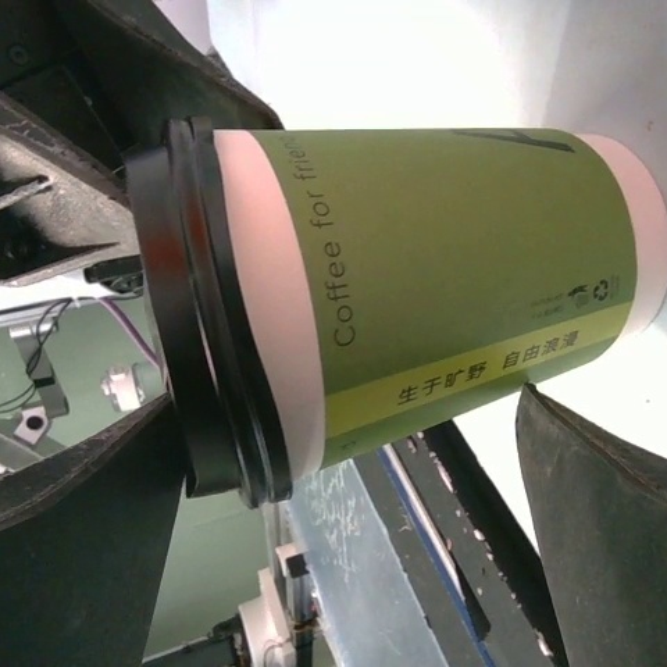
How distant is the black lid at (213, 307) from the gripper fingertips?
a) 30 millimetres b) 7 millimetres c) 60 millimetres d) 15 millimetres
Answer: c
